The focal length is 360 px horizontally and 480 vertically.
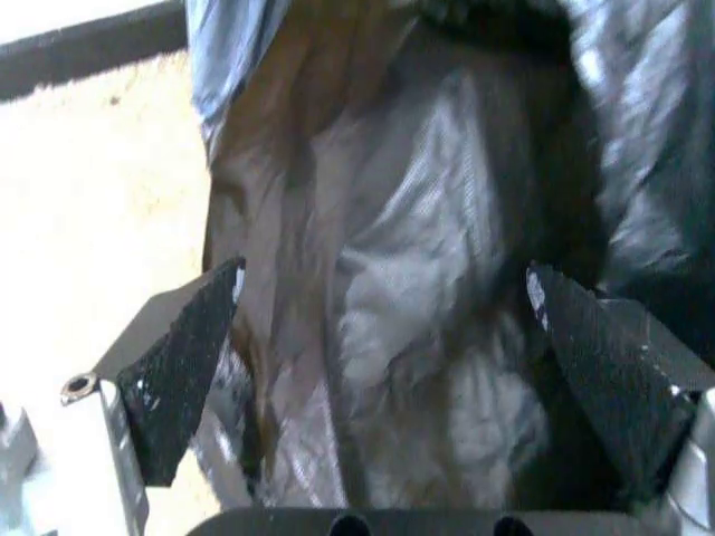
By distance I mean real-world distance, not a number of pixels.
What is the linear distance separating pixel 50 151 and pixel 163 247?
0.154 metres

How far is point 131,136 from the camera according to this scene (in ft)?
1.346

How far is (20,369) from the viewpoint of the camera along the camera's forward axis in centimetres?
34.8

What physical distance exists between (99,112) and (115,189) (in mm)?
74

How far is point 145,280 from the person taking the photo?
37.8 centimetres

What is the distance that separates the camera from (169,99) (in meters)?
0.422

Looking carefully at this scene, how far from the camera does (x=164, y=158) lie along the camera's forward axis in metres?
0.410

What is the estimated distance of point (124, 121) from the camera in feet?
1.352

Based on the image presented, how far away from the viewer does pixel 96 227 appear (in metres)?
0.387

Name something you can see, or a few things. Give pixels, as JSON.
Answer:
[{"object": "garbage bag", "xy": [426, 313]}]

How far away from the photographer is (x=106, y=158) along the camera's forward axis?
40.3 cm

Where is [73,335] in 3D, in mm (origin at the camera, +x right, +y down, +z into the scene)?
(-284, 50, 360)

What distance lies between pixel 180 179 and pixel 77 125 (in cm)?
12.5

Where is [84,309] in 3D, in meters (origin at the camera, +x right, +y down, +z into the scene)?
(-0.277, 0.031, 0.367)

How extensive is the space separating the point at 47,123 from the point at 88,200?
0.085 metres
